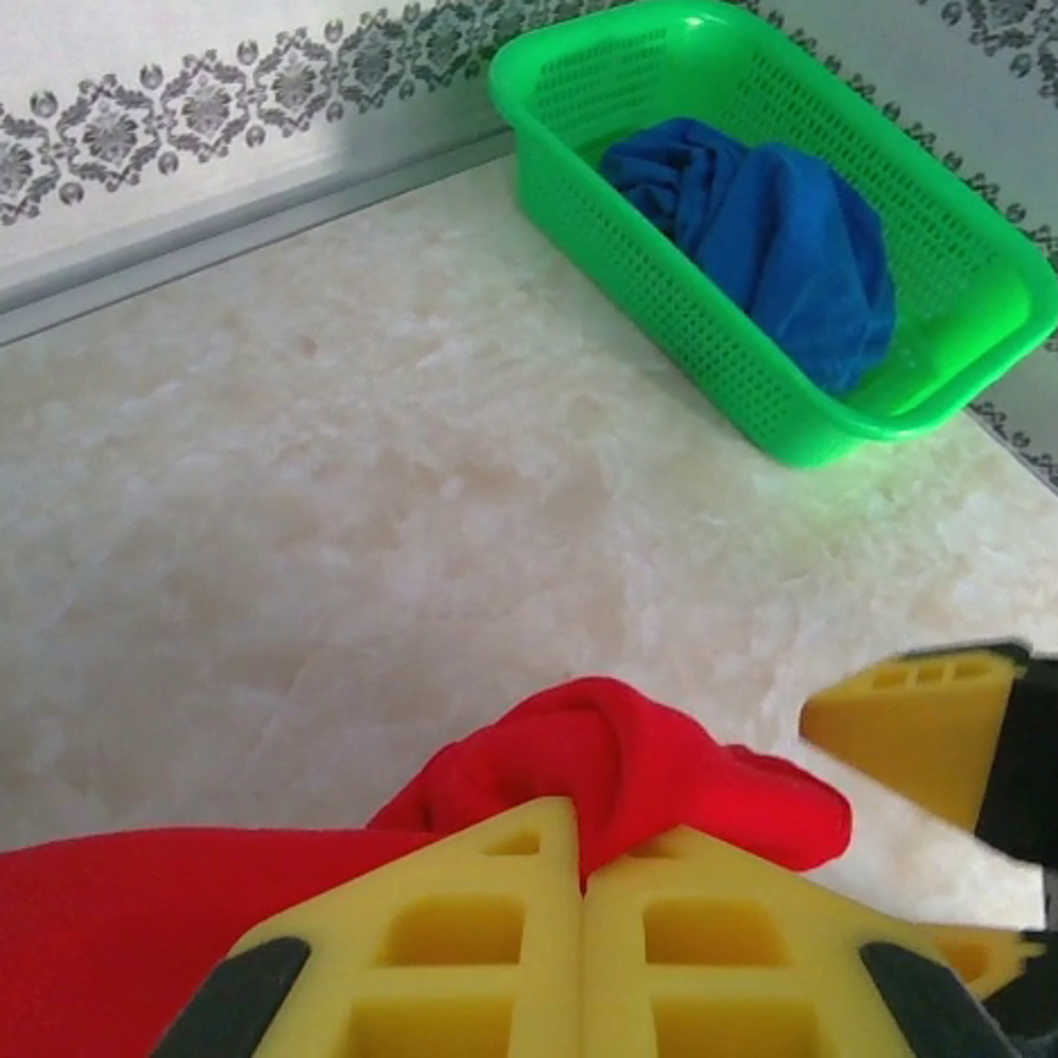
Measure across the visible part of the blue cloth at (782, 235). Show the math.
True size: about 22.4 cm
Opposite edges: (666, 122), (890, 341)
Size in the image = sqrt((890 - 666)^2 + (341 - 122)^2) = 313 px
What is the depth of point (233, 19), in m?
0.496
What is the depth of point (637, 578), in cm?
51.5
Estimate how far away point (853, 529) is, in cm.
57.4
